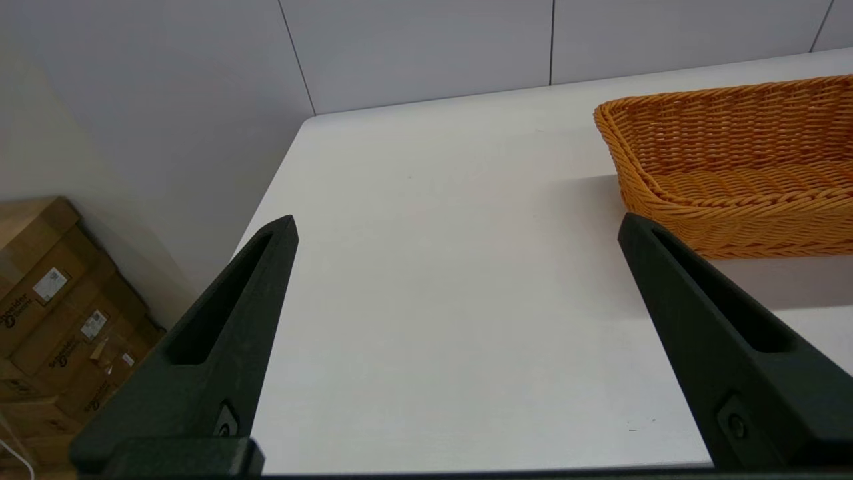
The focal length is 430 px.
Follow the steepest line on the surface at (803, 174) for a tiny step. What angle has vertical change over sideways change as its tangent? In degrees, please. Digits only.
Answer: 5
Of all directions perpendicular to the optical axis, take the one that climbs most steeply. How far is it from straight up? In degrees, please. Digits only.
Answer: 40
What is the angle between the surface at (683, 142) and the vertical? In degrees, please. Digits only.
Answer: 15
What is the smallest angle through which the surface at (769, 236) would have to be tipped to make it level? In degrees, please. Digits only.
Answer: 69
